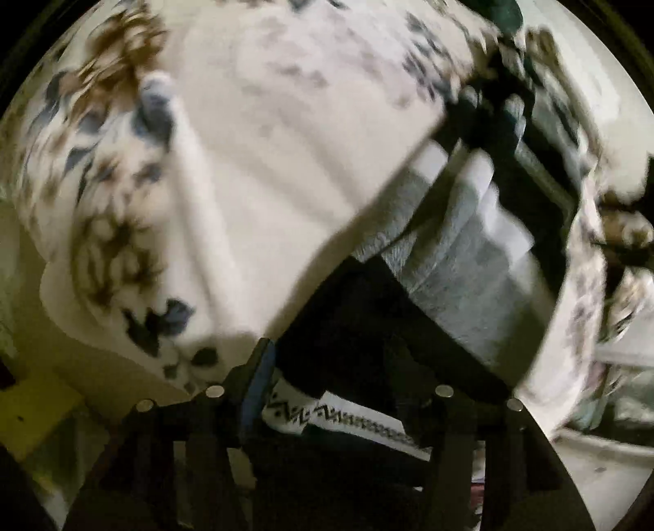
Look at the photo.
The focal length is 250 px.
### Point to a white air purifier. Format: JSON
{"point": null}

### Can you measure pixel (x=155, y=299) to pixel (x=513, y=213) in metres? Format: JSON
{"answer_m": 0.239}

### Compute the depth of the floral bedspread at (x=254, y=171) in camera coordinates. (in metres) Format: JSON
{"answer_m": 0.101}

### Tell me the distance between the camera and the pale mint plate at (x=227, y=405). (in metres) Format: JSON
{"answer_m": null}

